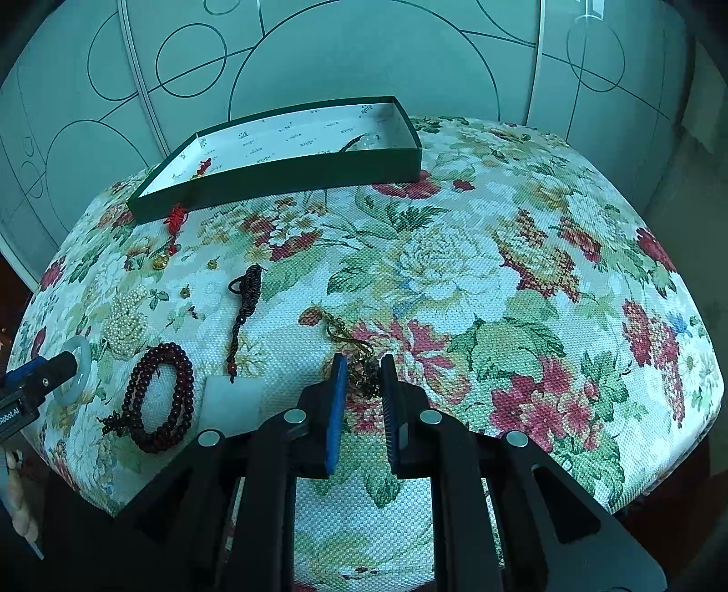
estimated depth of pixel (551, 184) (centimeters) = 25
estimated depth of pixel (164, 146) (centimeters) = 40
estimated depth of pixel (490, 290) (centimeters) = 17
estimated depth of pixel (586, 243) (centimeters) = 19
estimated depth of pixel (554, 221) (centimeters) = 21
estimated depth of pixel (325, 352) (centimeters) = 15
